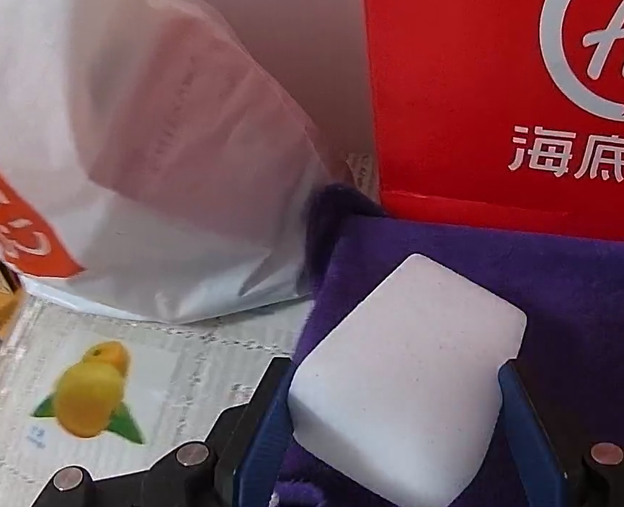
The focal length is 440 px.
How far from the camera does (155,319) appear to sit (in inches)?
9.32

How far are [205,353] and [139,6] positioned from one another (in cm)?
18.0

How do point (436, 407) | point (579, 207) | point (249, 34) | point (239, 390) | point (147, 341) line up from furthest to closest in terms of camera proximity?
point (249, 34), point (147, 341), point (239, 390), point (579, 207), point (436, 407)

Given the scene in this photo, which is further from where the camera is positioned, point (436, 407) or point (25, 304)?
point (25, 304)

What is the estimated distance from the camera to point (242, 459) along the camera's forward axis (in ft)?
0.252

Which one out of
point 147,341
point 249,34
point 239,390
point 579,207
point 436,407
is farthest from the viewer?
point 249,34

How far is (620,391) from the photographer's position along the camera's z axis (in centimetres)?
18.1

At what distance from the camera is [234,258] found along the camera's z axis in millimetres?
218

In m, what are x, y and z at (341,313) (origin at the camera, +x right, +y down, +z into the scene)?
(0.014, 0.029, 0.211)

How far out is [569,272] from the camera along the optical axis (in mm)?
212

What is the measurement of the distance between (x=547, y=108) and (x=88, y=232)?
199mm

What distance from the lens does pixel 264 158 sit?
20.4 cm

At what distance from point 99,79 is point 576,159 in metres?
0.202

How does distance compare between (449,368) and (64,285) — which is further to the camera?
(64,285)

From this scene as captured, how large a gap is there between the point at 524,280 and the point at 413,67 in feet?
0.418

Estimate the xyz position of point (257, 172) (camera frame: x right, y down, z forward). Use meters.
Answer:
(-0.026, -0.037, 0.203)

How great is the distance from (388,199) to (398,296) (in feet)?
0.371

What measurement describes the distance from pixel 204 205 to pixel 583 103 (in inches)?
6.66

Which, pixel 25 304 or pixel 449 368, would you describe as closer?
pixel 449 368

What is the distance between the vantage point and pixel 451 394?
105 millimetres

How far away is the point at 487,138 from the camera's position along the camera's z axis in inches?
7.44

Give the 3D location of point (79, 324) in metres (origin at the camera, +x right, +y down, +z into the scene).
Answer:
(-0.161, 0.047, 0.272)

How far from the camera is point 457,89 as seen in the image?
0.175m
